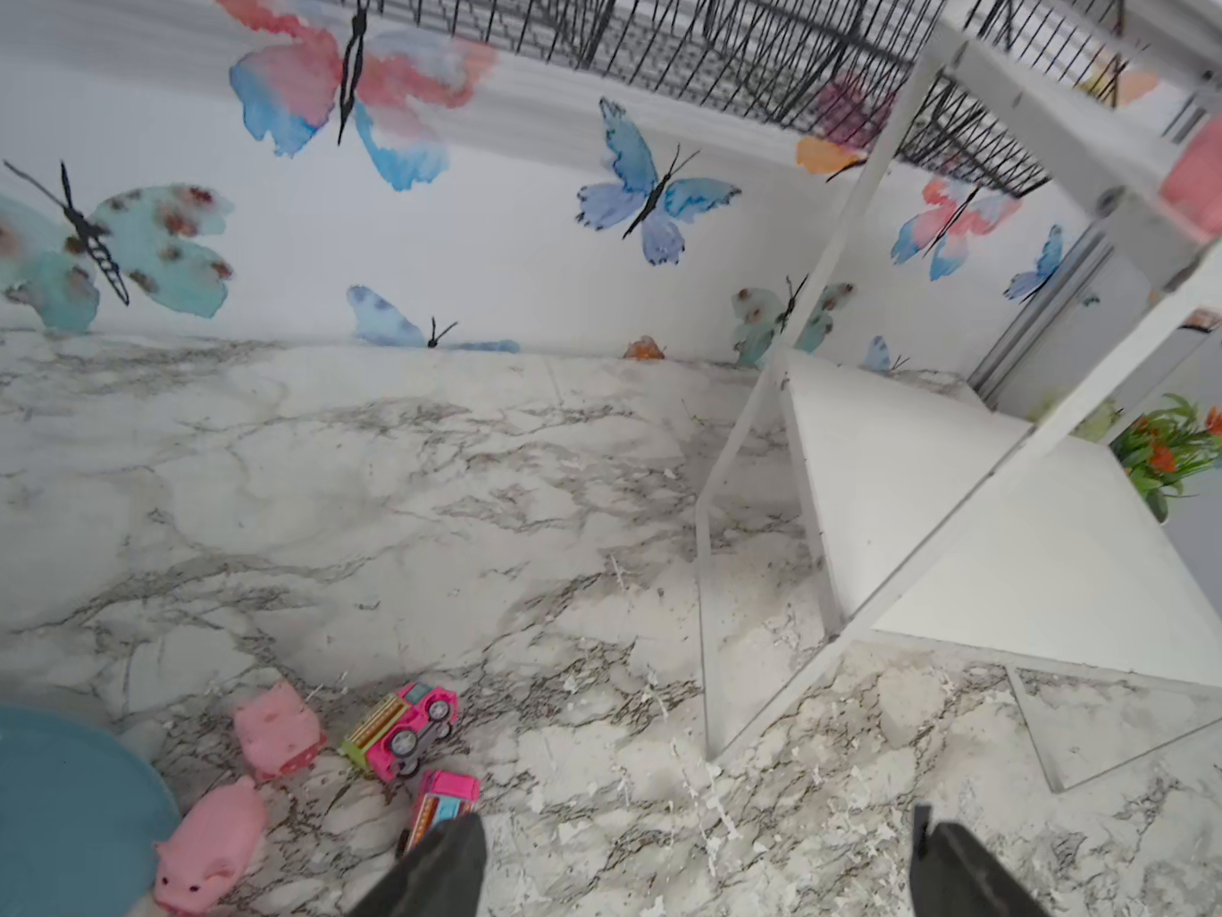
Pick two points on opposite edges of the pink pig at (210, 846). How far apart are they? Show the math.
True span ≈ 3.4 cm
Edges: (183, 820), (241, 877)
Apparent span = √((241 - 183)² + (877 - 820)²) = 81 px
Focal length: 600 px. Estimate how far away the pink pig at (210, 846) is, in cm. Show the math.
Distance = focal length × true span / apparent span = 600 × 3.4 / 81 = 25.2 cm
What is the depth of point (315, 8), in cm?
33.5
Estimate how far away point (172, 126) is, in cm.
35.0
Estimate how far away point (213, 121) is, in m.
0.355
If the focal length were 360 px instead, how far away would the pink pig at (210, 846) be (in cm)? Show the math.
Distance = focal length × true span / apparent span = 360 × 3.4 / 81 = 15.1 cm
